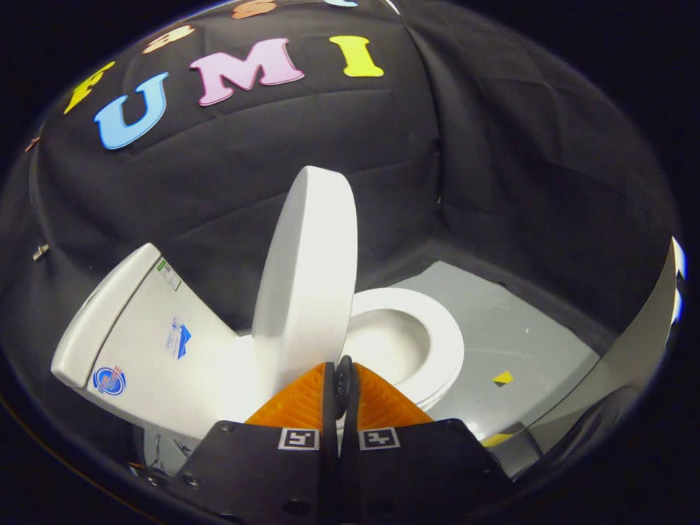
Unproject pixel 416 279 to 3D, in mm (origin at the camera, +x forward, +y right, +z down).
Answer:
(1038, 299, 86)

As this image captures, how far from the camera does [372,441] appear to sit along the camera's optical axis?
5.9 cm

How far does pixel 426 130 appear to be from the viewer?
811mm

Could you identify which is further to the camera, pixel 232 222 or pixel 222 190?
pixel 232 222

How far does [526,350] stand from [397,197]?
0.816 m

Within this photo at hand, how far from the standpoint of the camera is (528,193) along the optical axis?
0.662 m

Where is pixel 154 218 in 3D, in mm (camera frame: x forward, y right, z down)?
(599, -664, -184)

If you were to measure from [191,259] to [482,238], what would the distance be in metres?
1.200

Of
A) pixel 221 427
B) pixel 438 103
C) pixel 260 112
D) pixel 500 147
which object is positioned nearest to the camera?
pixel 221 427

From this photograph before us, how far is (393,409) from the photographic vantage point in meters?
0.085

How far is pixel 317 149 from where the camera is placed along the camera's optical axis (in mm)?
714

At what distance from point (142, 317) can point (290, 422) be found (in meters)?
0.298

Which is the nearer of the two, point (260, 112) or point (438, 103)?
point (260, 112)

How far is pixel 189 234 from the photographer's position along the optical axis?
68.8cm

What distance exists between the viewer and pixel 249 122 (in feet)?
1.897

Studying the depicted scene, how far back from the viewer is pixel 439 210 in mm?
1069

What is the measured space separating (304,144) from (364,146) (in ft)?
0.721
